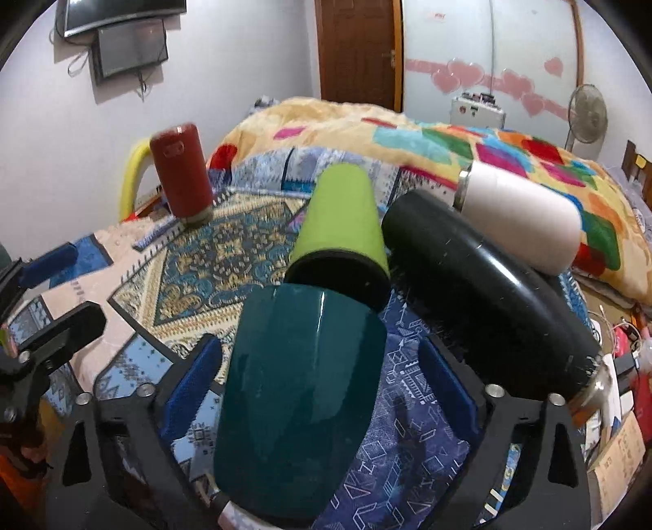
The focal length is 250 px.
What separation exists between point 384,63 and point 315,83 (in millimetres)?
798

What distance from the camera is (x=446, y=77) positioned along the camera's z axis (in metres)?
1.286

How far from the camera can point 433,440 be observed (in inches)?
4.19

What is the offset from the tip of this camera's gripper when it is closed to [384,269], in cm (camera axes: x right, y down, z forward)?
(3.5, -3.7, 0.8)

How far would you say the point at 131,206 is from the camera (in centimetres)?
97.6

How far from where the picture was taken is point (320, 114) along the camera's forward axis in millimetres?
695

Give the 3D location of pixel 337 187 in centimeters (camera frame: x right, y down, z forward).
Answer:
(1.5, -7.0, 20.4)

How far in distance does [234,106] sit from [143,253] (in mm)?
1656

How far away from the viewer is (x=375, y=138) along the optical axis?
484mm

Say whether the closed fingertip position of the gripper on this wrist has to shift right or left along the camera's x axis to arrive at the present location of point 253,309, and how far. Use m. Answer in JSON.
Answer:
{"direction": "left", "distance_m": 0.028}

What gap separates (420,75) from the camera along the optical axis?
1368 mm

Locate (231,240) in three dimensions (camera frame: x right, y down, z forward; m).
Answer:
(-0.094, -0.033, 0.259)

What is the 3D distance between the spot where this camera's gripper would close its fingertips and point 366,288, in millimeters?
39

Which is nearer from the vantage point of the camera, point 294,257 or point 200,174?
point 294,257

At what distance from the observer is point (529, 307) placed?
3.93 inches

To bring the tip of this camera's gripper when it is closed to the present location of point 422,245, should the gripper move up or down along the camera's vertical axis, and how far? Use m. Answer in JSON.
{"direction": "up", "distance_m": 0.053}

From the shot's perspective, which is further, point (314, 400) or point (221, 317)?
point (221, 317)

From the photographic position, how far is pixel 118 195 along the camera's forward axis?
898mm

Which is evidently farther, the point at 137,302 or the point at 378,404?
the point at 137,302

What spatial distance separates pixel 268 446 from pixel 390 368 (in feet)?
0.309

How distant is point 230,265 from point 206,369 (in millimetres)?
148

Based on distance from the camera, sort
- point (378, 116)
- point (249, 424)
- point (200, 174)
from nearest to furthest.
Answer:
point (249, 424) → point (200, 174) → point (378, 116)

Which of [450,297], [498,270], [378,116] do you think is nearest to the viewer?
[498,270]

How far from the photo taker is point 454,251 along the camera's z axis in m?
0.141

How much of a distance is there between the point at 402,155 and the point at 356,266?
0.415 metres

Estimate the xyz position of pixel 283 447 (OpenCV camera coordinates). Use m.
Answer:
(-0.013, 0.063, 0.073)

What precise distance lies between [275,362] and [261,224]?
0.217 metres
